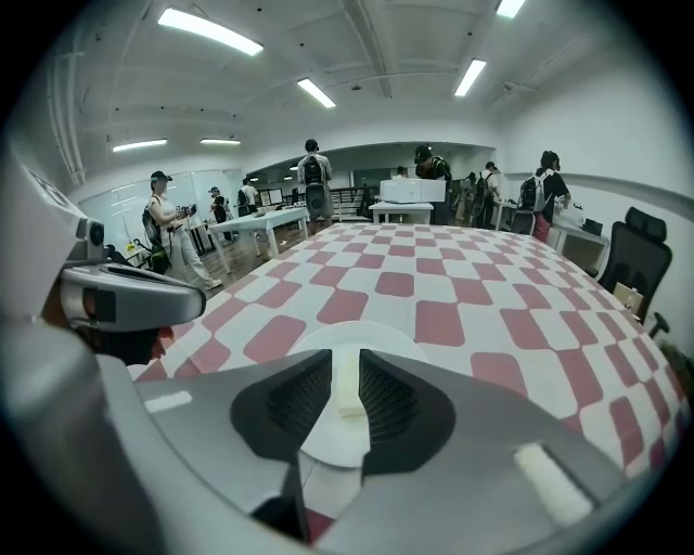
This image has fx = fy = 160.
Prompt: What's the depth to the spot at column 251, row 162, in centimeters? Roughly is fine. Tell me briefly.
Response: From the lens, the spot at column 251, row 162 is about 458 cm away.

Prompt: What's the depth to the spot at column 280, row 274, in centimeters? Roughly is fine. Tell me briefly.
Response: From the lens, the spot at column 280, row 274 is about 37 cm away.

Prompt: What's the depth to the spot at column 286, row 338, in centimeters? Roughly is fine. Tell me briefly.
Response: From the lens, the spot at column 286, row 338 is about 20 cm away.

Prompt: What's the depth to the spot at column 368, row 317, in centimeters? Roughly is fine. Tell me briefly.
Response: From the lens, the spot at column 368, row 317 is about 23 cm away.

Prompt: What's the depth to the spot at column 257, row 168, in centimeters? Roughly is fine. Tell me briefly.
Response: From the lens, the spot at column 257, row 168 is about 467 cm away.

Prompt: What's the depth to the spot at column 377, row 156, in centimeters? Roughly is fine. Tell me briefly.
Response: From the lens, the spot at column 377, row 156 is about 426 cm away.

